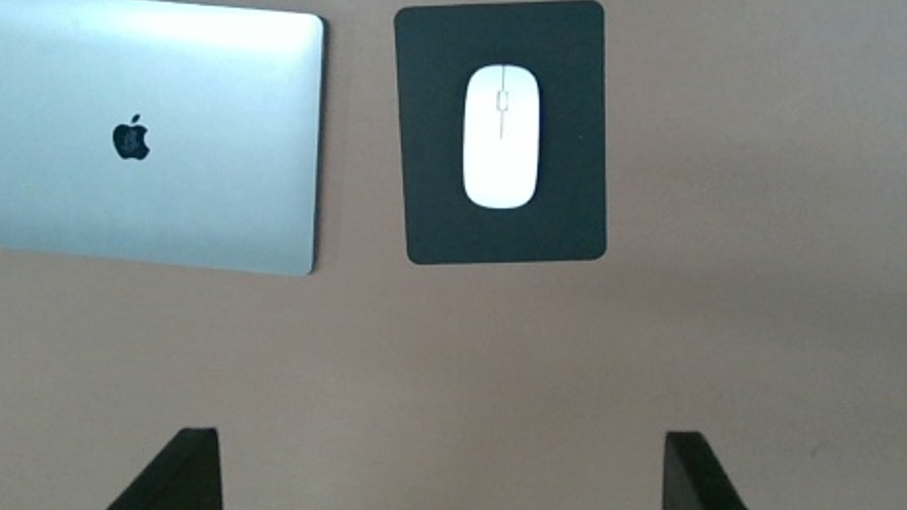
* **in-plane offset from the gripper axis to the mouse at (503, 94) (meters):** right: 0.02, then up: 0.10
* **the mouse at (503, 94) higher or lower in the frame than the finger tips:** higher
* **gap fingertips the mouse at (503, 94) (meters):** 0.44
